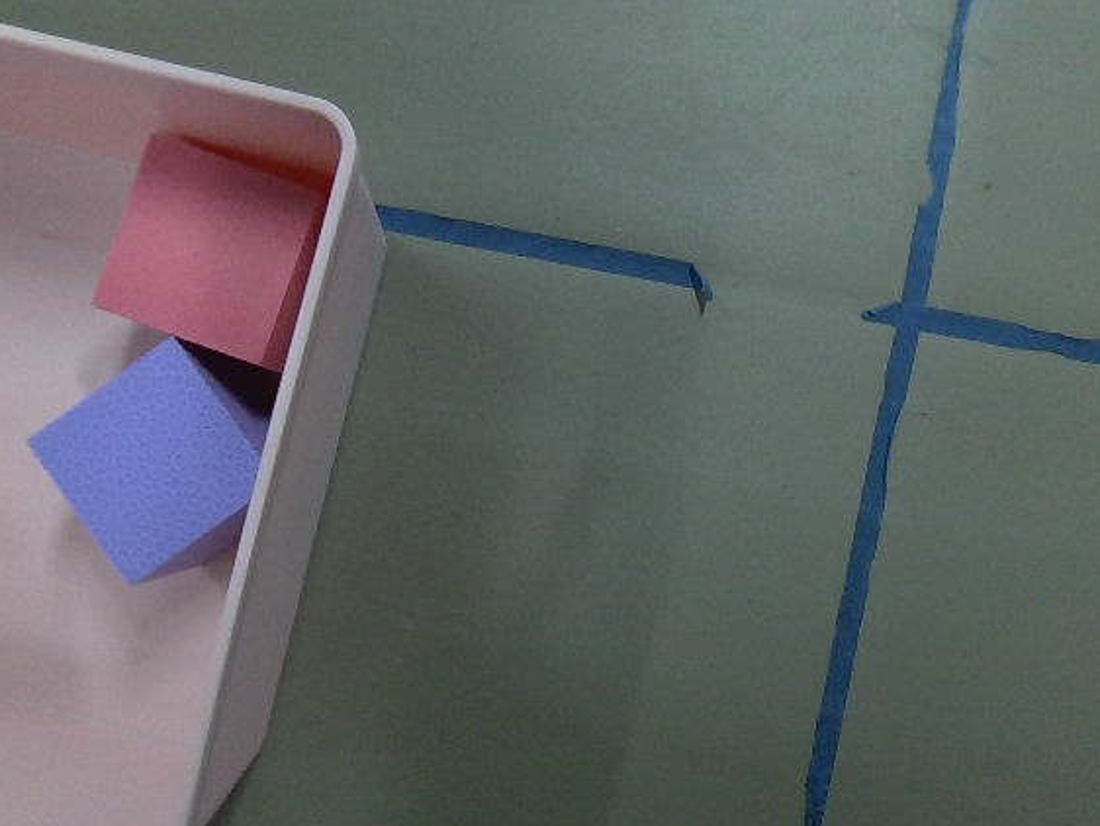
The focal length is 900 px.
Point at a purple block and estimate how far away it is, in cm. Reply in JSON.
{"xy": [153, 458], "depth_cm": 30.3}
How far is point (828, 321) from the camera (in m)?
0.363
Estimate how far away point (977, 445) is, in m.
0.363
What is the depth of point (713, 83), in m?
0.364
